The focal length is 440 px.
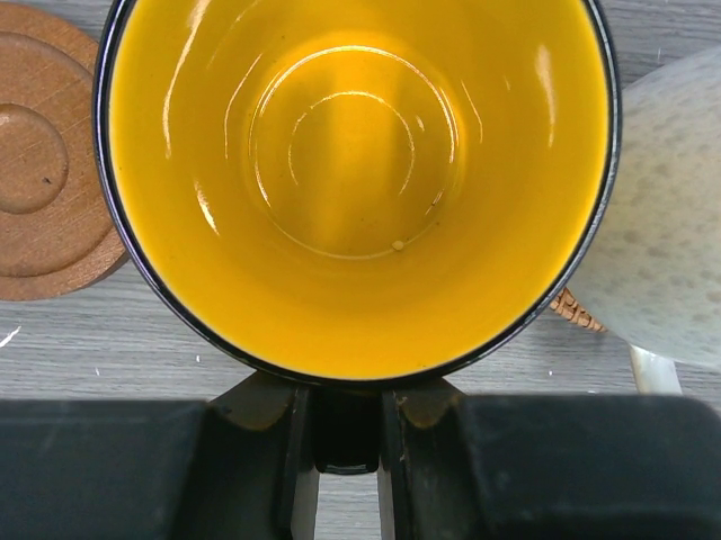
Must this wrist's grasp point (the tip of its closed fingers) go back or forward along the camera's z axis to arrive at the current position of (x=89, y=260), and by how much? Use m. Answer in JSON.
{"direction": "forward", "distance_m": 0.019}

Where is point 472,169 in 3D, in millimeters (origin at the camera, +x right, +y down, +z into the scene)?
(34, -30, 126)

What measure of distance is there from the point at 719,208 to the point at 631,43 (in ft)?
0.39

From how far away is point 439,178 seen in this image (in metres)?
0.14

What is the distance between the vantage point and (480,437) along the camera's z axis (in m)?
0.04

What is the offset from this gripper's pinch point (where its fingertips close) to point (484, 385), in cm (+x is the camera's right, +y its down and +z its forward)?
(5.9, 3.0, 4.3)

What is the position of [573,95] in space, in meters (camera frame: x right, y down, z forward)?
(0.043, -0.035, 0.086)

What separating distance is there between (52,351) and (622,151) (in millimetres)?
219

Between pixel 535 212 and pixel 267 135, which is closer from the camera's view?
pixel 535 212

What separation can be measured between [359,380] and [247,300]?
3.1cm

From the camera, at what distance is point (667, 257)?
10.4 cm

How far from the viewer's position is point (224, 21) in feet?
0.32

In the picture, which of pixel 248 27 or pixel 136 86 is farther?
pixel 248 27

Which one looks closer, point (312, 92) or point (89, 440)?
point (89, 440)

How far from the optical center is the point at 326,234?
0.460 ft

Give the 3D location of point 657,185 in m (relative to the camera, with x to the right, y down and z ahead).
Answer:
(0.073, -0.022, 0.105)

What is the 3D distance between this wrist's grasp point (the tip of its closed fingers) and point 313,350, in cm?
5.7

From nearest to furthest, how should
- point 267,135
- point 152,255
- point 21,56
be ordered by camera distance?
1. point 152,255
2. point 267,135
3. point 21,56

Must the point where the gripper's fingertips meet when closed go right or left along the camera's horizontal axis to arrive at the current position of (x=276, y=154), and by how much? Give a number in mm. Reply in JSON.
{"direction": "left", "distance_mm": 22}

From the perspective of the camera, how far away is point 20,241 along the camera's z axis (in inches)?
6.64

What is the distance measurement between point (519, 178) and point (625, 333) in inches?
2.72

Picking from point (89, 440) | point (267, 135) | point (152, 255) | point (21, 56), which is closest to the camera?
point (89, 440)

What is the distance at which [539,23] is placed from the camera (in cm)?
8.7

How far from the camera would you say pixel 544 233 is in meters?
0.09

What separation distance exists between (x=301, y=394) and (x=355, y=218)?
6.9cm

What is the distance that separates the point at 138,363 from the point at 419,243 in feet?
0.43

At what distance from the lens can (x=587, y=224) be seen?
0.08 meters
